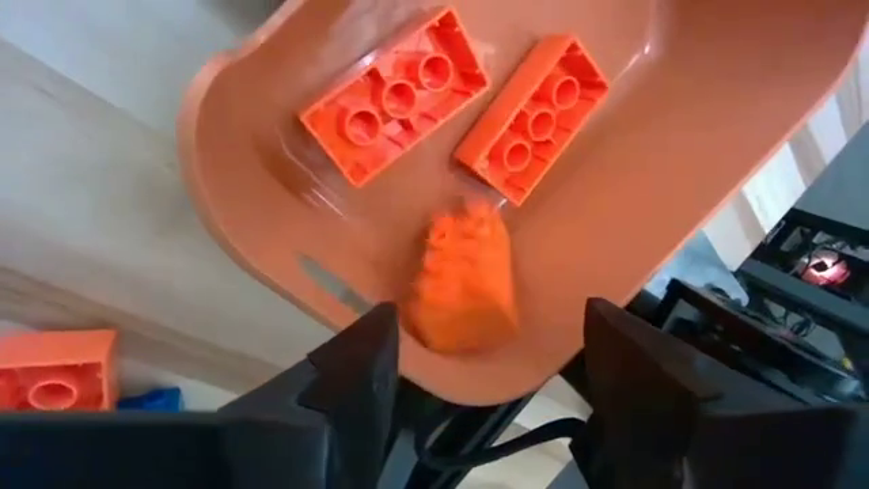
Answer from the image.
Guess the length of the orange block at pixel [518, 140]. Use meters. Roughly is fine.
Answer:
~0.07 m
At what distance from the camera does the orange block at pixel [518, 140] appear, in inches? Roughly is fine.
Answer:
~7 in
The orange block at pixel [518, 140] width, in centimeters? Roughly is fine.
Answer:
~4 cm
